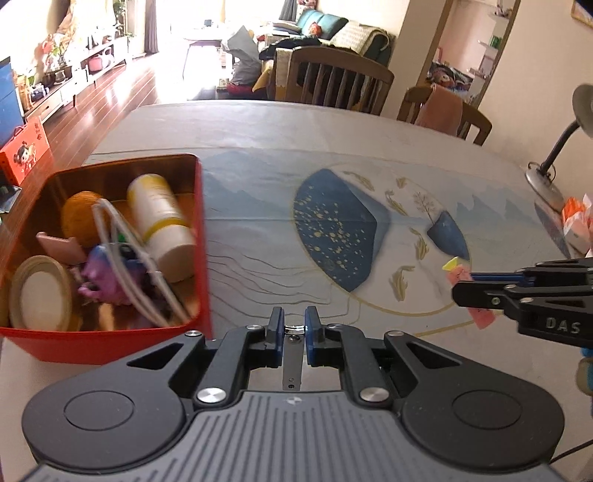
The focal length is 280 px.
Operator: Could you estimate how far the spot at pixel (445, 55) is from the camera, in inches?
Robot: The range from the camera to the spot at pixel (445, 55) is 143in.
Operator: Compute the norm of the vector from the spot at pixel (185, 80) to the spot at pixel (488, 332). Use inches.
Robot: Measured point to point, the spot at pixel (185, 80) and the spot at pixel (488, 332) are 129in apart.
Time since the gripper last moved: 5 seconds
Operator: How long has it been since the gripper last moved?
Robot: 5 seconds
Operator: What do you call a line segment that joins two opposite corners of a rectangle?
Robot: It is called a diagonal.
Operator: The spot at pixel (305, 152) — depth, in inches?
Robot: Looking through the camera, the spot at pixel (305, 152) is about 16in away.
Operator: Which of the tube @ (460, 272) and the spot @ (333, 126) is at the front, depth-wise?
Robot: Comparing the tube @ (460, 272) with the spot @ (333, 126), the nearer to the camera is the tube.
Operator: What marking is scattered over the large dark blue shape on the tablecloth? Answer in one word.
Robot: Speckles
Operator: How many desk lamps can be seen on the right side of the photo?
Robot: One lamp
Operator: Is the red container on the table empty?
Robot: No, it has several items inside it.
